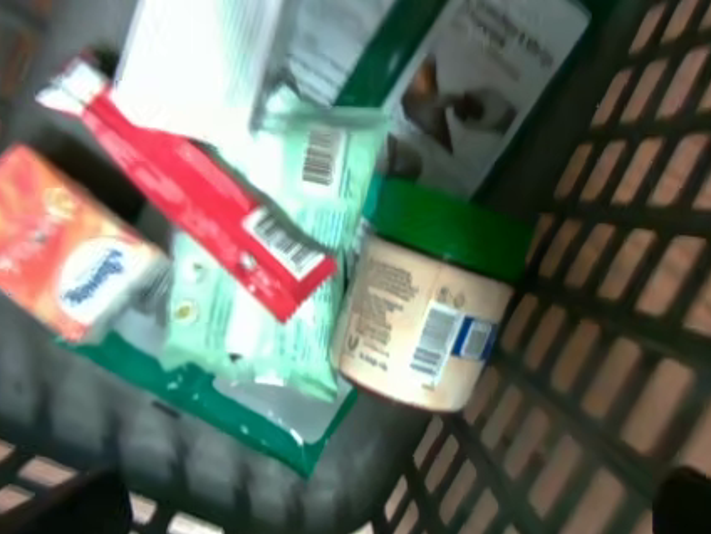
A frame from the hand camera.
If you want to line up with the orange box seen at x=51, y=252, is it a left or a right move? left
from the fingertips, is the long red packet seen at x=210, y=192 under 9 cm away No
Would the hand remain short of the white-and-green carton seen at x=468, y=76 following a 13 cm forward move along its axis? Yes
Checking alignment with the pale green pouch seen at x=250, y=319: does the arm go left or right? left
If we only count the gripper's forward direction, how far is the pale green pouch seen at x=250, y=319 from the fingertips in centimeters? Digits only. 13.9
How much more must the gripper move forward for its fingers to be level with the cream jar seen at x=425, y=311 in centimeters? Digits only. 11.5
Which way to the cream jar seen at x=425, y=311 from the tool tip, left or right? right
